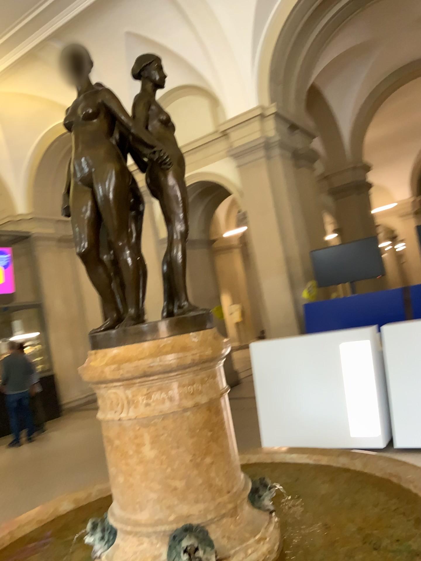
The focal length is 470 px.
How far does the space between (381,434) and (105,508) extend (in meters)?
3.05

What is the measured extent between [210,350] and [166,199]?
21.6 inches

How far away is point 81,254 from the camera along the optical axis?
1.58 m

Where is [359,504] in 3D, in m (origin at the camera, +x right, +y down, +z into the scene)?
(0.58, 0.88, 1.84)

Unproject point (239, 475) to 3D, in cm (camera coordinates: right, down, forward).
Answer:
(9, 66, 158)

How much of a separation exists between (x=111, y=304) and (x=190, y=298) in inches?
11.8

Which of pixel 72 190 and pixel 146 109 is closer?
pixel 72 190

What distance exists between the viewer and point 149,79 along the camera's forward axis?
174 cm

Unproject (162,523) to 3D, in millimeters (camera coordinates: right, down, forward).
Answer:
(-149, 743, 1422)

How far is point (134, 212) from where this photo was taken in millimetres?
1777

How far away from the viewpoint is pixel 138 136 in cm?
156

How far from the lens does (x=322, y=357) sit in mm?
4688

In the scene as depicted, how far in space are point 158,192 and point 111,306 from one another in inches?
16.9

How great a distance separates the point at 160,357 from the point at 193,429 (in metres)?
0.25

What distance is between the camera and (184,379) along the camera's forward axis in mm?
1472

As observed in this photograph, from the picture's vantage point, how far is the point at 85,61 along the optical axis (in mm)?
1612

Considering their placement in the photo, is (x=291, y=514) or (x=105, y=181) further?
(x=291, y=514)

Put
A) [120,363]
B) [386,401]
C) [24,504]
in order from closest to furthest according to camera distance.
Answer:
[120,363] < [24,504] < [386,401]

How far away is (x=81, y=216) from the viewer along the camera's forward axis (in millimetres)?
1537

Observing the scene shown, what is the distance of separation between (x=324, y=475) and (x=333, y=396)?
2.71 m

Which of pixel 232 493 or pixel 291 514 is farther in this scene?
pixel 291 514

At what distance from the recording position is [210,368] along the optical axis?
1.52m

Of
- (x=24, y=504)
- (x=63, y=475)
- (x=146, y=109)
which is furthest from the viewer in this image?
(x=63, y=475)
